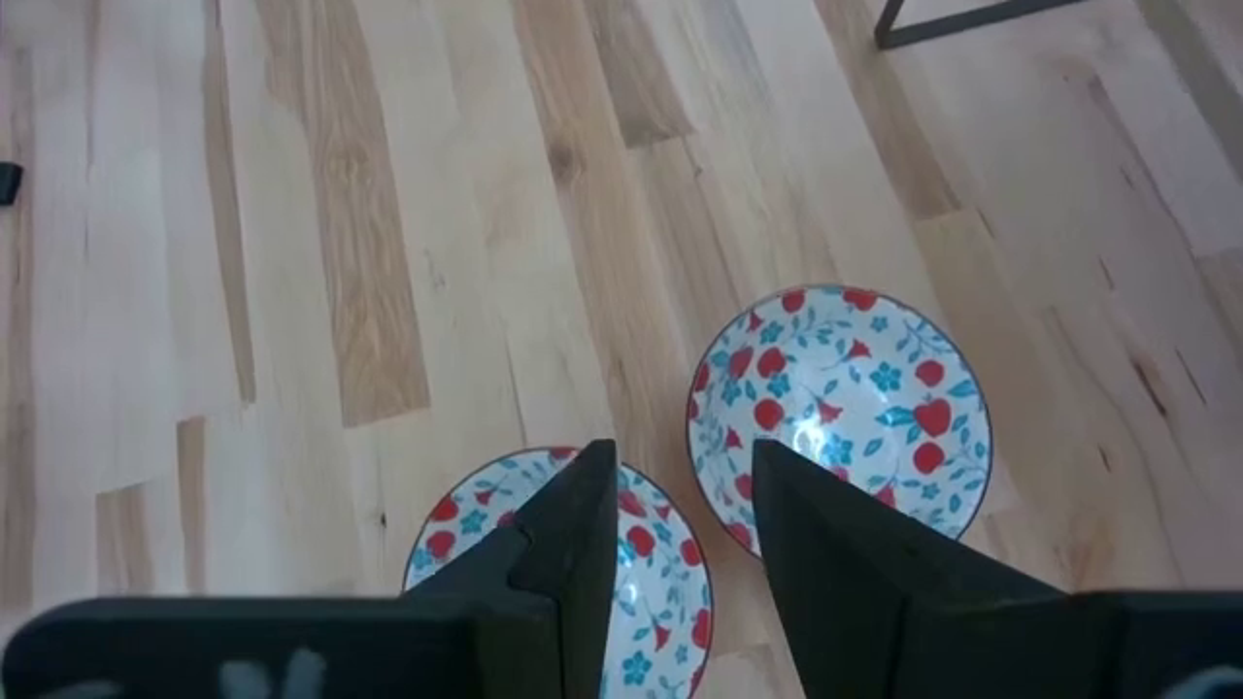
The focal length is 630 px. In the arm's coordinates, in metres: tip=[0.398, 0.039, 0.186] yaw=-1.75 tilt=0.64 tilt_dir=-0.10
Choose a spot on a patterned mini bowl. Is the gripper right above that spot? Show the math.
Patterned mini bowl: at (657, 647)
Going straight down, the gripper lands at: (674, 503)
Offset right in the image ≈ -0.007 m
Offset up in the image ≈ -0.057 m
Image right, in the arm's axes = (cos(yaw), sin(yaw)) = (cos(-1.75), sin(-1.75)) = (-0.178, -0.984)
Image up, in the arm's axes = (-sin(yaw), cos(yaw)) = (0.984, -0.178)
Move = offset right × image right + offset up × image up = -0.007 × (-0.178, -0.984) + (-0.057) × (0.984, -0.178) = (-0.055, 0.017) m
New position = tip + move = (0.398, 0.039) + (-0.055, 0.017) = (0.343, 0.056) m
Distance to move = √((-0.055)² + 0.017²) = 0.058 m
Lined up (within 0.02 m)? 0.058 ≥ 0.02, so no
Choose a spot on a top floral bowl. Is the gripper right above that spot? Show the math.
Top floral bowl: at (836, 375)
Going straight down, the gripper lands at: (674, 503)
Offset right in the image ≈ 0.077 m
Offset up in the image ≈ 0.061 m
Image right, in the arm's axes = (cos(yaw), sin(yaw)) = (cos(-1.75), sin(-1.75)) = (-0.178, -0.984)
Image up, in the arm's axes = (-sin(yaw), cos(yaw)) = (0.984, -0.178)
Move = offset right × image right + offset up × image up = 0.077 × (-0.178, -0.984) + 0.061 × (0.984, -0.178) = (0.046, -0.087) m
New position = tip + move = (0.398, 0.039) + (0.046, -0.087) = (0.444, -0.048) m
Distance to move = √(0.046² + (-0.087)²) = 0.098 m
Lined up (within 0.02 m)? 0.098 ≥ 0.02, so no
